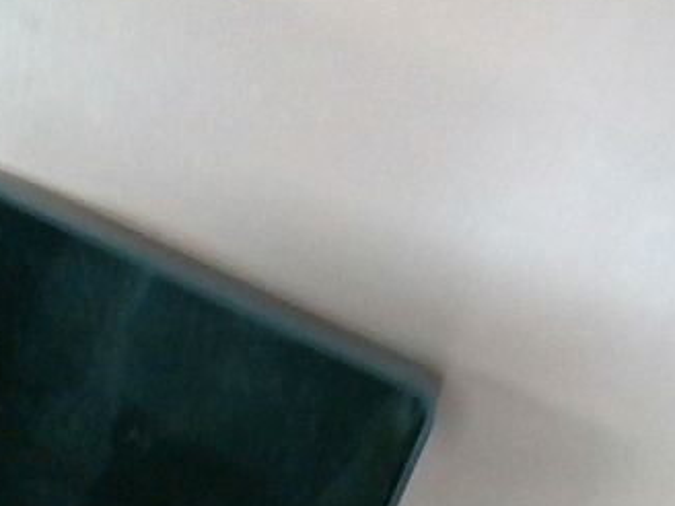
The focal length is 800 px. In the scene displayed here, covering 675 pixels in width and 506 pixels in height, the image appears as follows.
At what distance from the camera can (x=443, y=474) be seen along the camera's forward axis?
16.72 inches

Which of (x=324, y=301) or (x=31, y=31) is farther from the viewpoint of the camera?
(x=31, y=31)

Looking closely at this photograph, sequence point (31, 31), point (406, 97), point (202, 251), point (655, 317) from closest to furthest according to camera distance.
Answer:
1. point (655, 317)
2. point (406, 97)
3. point (202, 251)
4. point (31, 31)

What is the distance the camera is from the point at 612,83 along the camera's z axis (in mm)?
400

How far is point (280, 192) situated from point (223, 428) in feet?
0.454

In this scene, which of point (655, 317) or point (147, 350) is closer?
point (655, 317)

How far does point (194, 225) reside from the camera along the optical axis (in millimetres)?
465

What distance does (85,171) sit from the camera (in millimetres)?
485

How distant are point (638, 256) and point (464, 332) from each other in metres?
0.099

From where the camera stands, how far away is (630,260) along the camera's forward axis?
1.304 feet

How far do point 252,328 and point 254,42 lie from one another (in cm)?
16.0

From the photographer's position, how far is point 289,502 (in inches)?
17.66

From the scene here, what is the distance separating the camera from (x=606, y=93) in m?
0.401

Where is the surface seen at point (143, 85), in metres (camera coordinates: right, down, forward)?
(-0.111, -0.096, 0.474)

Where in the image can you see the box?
[200,284]

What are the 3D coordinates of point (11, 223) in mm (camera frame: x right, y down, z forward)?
(-194, -18, 499)

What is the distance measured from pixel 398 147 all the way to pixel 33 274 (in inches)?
9.19

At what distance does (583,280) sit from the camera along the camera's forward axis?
1.326ft
